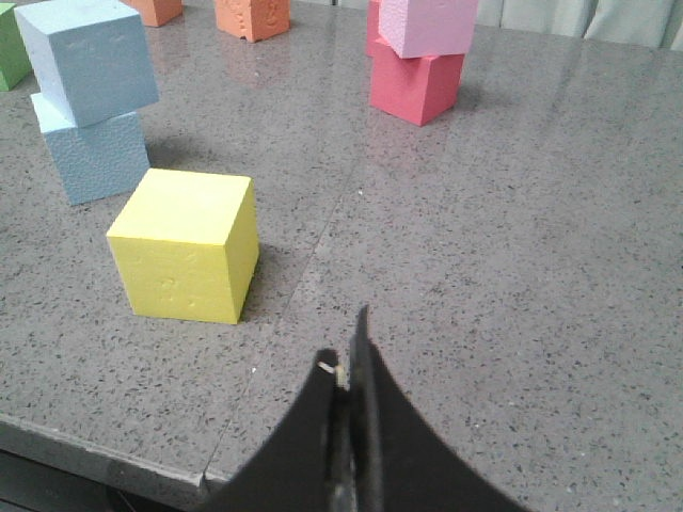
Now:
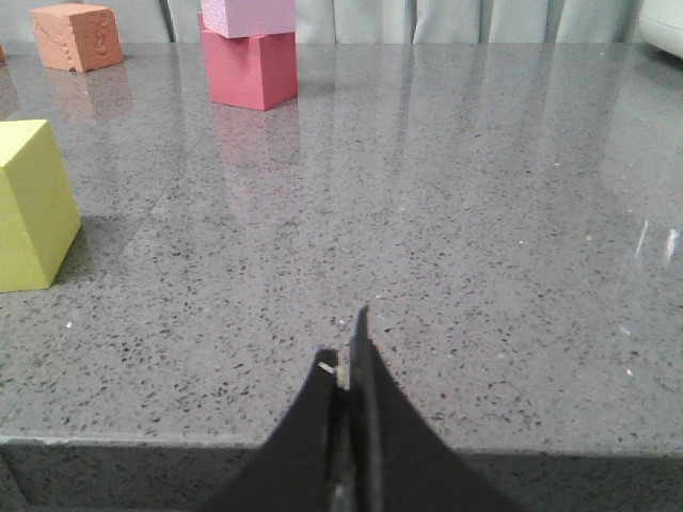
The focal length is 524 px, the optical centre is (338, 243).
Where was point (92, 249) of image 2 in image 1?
[268, 285]
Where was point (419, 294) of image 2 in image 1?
[550, 409]
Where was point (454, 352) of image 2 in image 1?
[573, 486]
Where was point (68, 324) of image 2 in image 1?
[253, 370]
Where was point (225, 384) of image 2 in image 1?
hidden
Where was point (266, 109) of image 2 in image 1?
[422, 125]
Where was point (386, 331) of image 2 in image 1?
[515, 445]
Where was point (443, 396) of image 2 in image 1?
out of view
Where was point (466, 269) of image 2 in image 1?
[599, 388]
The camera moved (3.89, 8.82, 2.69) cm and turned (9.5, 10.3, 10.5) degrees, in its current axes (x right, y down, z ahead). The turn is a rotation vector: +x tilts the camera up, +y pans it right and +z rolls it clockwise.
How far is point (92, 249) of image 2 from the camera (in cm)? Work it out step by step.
In image 1: (268, 285)
Lens distortion: small
With the camera's turn undone = (268, 285) rotated by (-9.5, -10.3, -10.5) degrees = (183, 400)
Disparity in y = 400 - 249 = 151 px
Pixels from centre = 400 - 243 = 157 px
Depth = (focal length × move down - pixels from centre × move ahead) / disparity = (524 × 8.82 - 157 × 2.69) / 151 = (4621.68 - 422.33) / 151 = 4199.35 / 151 = 27.8 cm
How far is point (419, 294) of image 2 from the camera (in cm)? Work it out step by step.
In image 1: (550, 409)
Lens distortion: small
With the camera's turn undone = (550, 409) rotated by (-9.5, -10.3, -10.5) degrees = (490, 463)
Disparity in y = 463 - 294 = 169 px
Pixels from centre = 463 - 243 = 220 px
Depth = (focal length × move down - pixels from centre × move ahead) / disparity = (524 × 8.82 - 220 × 2.69) / 169 = (4621.68 - 591.8) / 169 = 4029.88 / 169 = 23.8 cm
